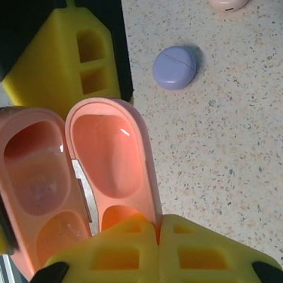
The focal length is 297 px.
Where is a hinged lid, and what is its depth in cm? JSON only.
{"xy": [111, 155], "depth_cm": 8.8}
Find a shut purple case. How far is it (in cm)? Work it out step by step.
Location: (174, 68)
Edge pixels: (152, 68), (198, 68)
Size in pixels = 198 - 152 = 46 px
True size ≈ 5.0 cm
Depth = focal length * true size / size in pixels = 297 * 5.0 / 46 = 32.3 cm
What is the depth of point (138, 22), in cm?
38.2
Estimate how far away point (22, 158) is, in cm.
8.3
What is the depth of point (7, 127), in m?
0.076
